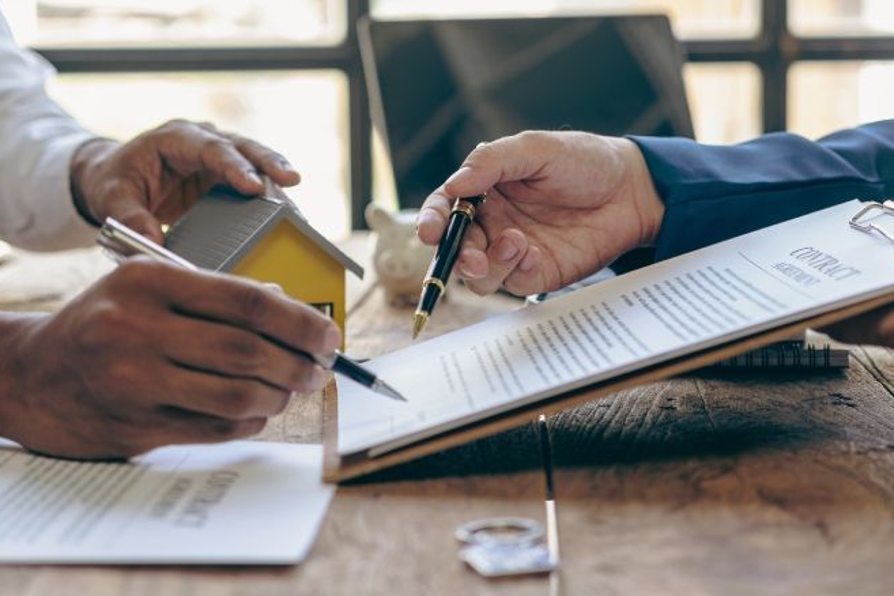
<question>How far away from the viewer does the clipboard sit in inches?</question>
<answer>29.9 in</answer>
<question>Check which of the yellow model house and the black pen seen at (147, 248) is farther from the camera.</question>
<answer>the yellow model house</answer>
